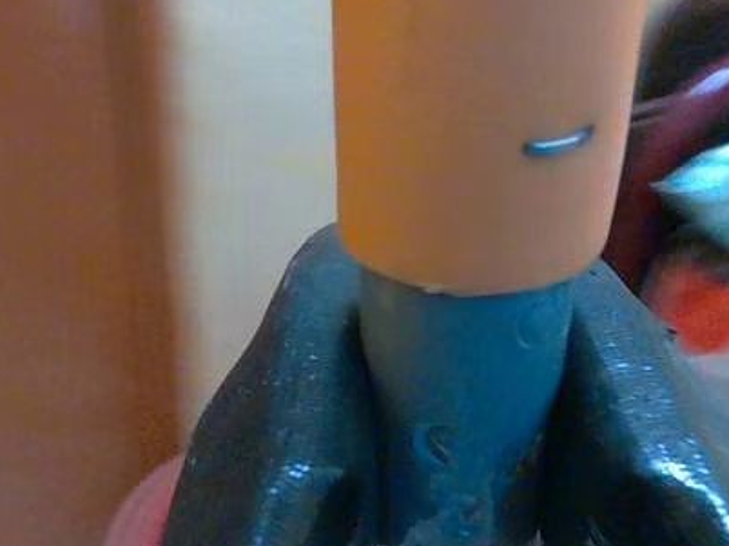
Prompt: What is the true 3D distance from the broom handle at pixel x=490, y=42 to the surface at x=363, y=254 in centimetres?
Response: 2.0 centimeters

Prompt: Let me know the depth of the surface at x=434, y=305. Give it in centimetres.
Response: 6.0 centimeters

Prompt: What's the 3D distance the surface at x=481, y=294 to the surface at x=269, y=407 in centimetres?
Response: 2.1 centimeters

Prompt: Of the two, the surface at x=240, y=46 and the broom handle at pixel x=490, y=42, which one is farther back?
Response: The surface at x=240, y=46

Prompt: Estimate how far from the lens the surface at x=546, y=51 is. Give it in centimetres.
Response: 5.5 centimeters

